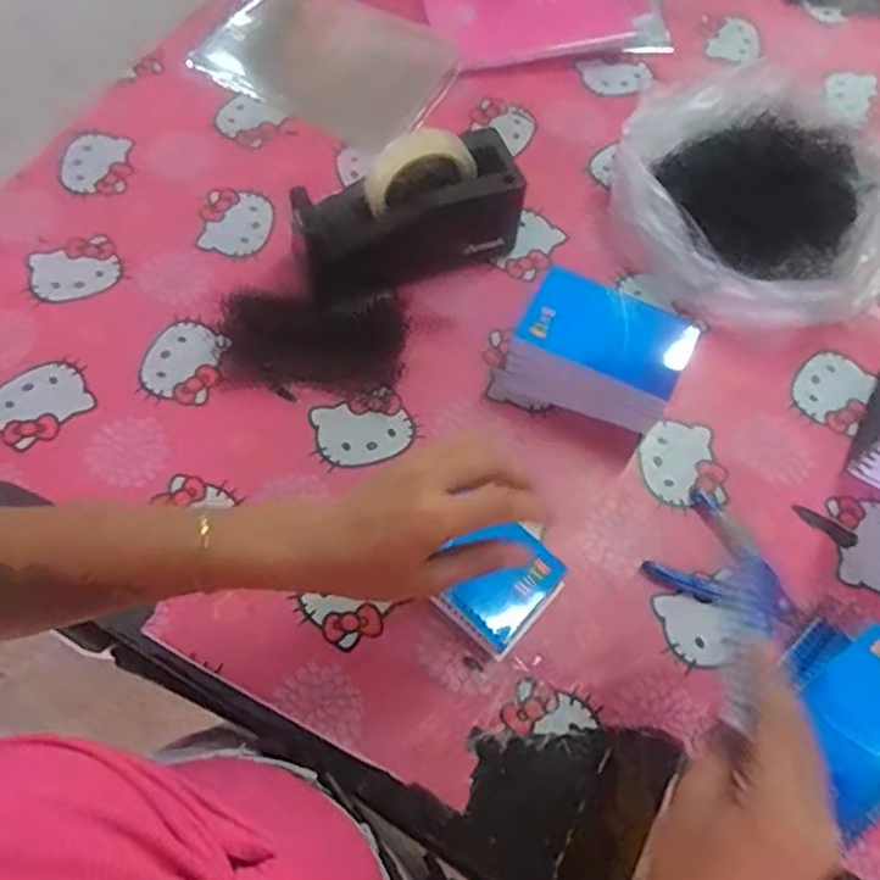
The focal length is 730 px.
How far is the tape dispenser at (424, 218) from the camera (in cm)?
64.3
